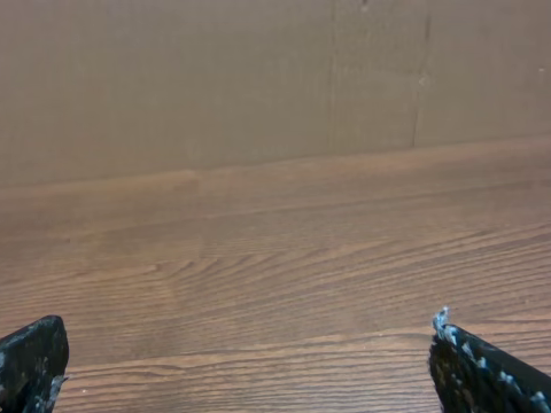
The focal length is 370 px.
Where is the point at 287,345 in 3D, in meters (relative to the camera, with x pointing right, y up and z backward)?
(0.009, -0.111, -0.298)

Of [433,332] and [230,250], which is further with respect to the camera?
[230,250]

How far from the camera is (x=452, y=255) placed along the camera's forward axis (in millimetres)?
390

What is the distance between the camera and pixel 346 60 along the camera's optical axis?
22.52 inches

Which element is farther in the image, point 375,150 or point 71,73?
point 375,150

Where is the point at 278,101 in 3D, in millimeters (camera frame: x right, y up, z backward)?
(4, 165, -587)

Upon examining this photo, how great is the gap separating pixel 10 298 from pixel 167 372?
201 mm

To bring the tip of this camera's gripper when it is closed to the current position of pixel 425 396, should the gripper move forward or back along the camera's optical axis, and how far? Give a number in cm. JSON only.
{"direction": "forward", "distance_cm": 16.3}

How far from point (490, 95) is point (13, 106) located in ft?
2.48

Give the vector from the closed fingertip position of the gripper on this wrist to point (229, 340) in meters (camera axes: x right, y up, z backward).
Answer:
(-0.032, -0.076, -0.210)

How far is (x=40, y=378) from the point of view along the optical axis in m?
0.08

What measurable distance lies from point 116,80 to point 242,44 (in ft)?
0.64

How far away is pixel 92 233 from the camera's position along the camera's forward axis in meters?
0.46

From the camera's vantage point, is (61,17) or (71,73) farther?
(71,73)

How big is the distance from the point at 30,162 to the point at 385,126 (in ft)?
1.92

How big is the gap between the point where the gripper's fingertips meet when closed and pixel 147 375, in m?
0.23

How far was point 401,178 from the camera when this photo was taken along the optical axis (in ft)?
1.79

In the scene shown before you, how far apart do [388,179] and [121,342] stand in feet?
1.33

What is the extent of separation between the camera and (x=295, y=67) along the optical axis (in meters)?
0.57

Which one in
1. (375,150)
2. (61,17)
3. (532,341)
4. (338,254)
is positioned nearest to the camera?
(532,341)

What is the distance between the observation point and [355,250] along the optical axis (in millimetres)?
404

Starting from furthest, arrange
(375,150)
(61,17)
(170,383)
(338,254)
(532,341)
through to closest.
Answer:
(375,150)
(61,17)
(338,254)
(532,341)
(170,383)

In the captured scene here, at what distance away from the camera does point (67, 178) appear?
0.60 metres

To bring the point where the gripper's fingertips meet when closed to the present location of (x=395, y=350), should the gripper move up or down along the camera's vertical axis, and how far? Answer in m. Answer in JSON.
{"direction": "down", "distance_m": 0.077}

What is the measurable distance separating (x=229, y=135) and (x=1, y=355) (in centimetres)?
55.4

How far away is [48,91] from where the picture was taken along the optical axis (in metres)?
0.54

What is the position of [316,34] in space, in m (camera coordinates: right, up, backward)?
(0.059, 0.252, -0.550)
